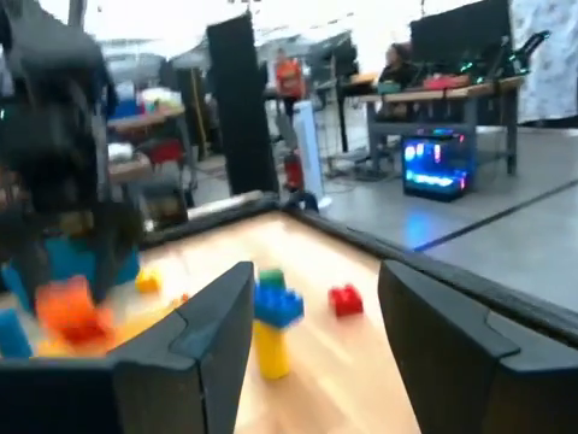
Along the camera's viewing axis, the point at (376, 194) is 351.4 centimeters out.
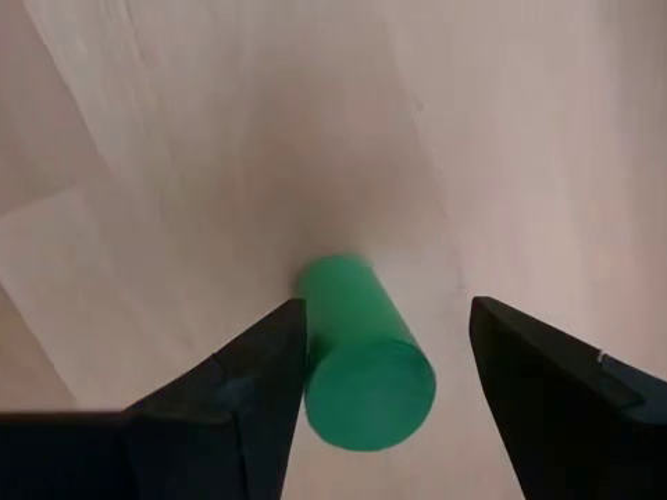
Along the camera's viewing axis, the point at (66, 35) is 12.8 centimeters out.
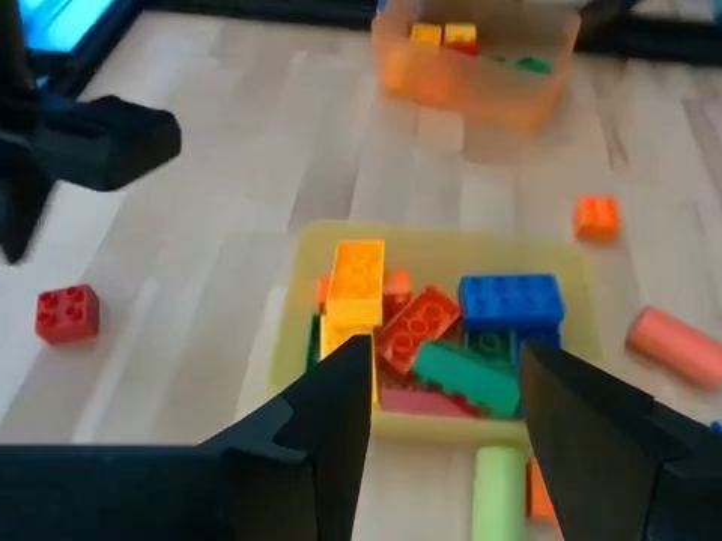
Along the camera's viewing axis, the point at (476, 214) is 41.2 centimeters out.
